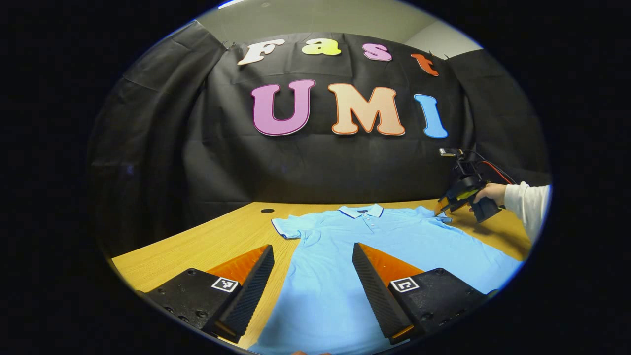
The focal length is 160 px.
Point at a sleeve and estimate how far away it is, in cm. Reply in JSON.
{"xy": [294, 226], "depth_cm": 40.2}
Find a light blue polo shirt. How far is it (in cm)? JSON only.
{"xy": [404, 232], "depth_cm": 30.5}
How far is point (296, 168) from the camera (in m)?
0.66
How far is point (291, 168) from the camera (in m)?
0.66
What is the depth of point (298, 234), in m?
0.34
